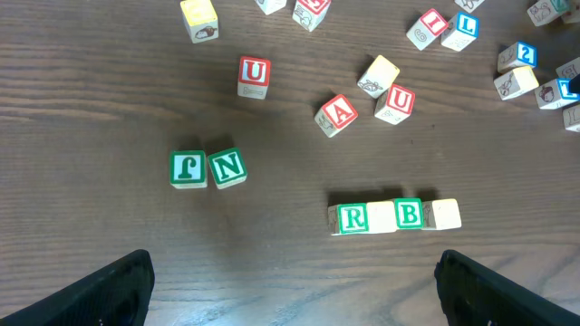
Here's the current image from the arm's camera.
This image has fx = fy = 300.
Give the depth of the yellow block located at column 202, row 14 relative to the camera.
11.6 inches
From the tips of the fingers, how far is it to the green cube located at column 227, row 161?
7.3 inches
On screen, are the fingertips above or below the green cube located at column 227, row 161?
below
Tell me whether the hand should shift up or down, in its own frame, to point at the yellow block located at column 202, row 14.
up
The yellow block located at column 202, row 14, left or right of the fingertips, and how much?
left 3.6 inches
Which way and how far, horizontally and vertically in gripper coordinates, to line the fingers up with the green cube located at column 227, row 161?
left 2.3 inches and down 1.8 inches
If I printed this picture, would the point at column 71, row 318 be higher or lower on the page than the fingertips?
lower
